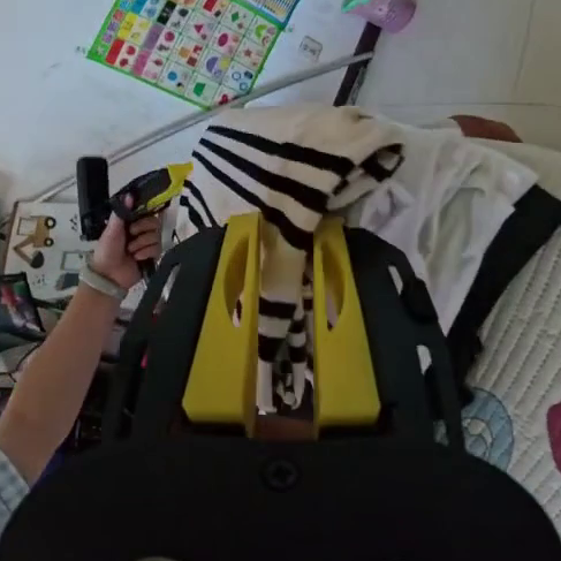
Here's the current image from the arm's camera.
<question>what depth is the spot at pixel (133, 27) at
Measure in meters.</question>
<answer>0.901 meters</answer>
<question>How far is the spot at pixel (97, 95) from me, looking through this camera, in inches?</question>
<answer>38.7 inches</answer>
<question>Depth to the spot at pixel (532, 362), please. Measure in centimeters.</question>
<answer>16.8 centimeters</answer>
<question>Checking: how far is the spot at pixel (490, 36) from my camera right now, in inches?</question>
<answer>25.9 inches</answer>
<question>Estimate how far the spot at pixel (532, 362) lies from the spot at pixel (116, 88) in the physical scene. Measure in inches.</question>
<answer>54.3 inches</answer>
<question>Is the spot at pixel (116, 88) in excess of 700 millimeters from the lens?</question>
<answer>yes</answer>
